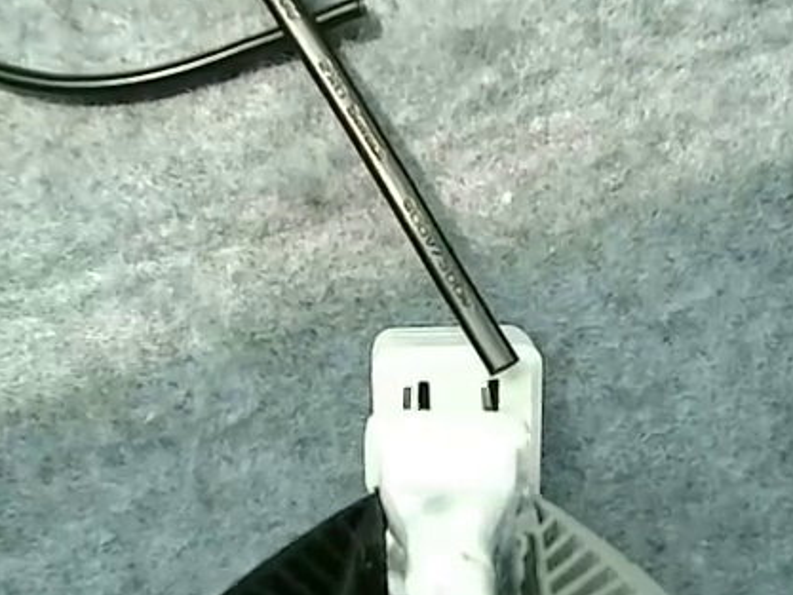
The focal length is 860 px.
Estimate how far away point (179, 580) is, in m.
0.18
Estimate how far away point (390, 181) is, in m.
0.15
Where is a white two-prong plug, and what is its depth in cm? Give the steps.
Position in the image: (453, 432)
Edges: (379, 492), (537, 492)
Size in pixels = 537 - 379 = 158 px
Actual size ≈ 2.5 cm
Distance = focal length * actual size / size in pixels = 860 * 2.5 / 158 = 13.6 cm
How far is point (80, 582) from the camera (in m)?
0.18
